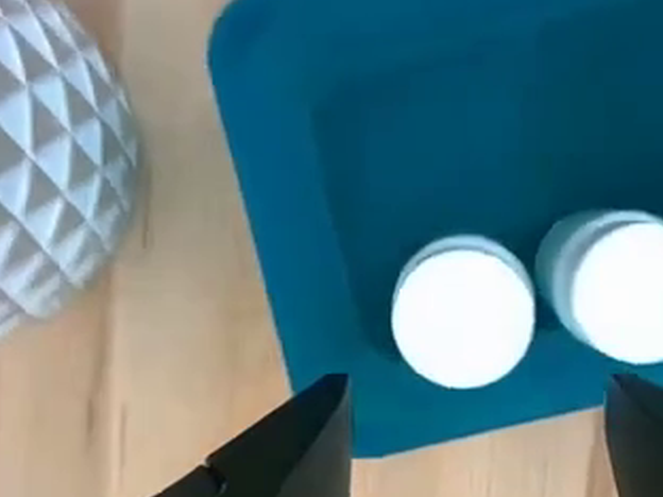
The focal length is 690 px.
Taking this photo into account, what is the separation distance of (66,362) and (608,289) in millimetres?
199

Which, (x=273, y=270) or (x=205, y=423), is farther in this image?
(x=205, y=423)

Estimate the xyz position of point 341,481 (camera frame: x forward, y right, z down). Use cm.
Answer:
(9.0, 0.1, 3.1)

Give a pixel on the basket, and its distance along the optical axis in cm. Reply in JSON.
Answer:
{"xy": [606, 107], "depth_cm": 22.9}

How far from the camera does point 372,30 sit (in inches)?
9.58

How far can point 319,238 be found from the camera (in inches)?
9.63

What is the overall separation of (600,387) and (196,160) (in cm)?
15.8

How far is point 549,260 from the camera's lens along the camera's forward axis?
19.8cm

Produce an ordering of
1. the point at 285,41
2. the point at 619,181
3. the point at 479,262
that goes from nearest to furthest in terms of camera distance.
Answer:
1. the point at 479,262
2. the point at 285,41
3. the point at 619,181

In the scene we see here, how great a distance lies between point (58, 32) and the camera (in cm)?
21.7

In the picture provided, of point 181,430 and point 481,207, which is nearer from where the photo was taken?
point 481,207

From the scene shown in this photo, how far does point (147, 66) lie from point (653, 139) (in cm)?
17.8

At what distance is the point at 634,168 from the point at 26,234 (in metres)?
0.188

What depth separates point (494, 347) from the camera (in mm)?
170

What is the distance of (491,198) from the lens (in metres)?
0.238

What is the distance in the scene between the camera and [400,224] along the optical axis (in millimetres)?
244

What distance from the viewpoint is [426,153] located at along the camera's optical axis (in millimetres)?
242

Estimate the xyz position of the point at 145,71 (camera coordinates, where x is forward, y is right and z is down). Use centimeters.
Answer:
(25.9, -6.4, -6.2)
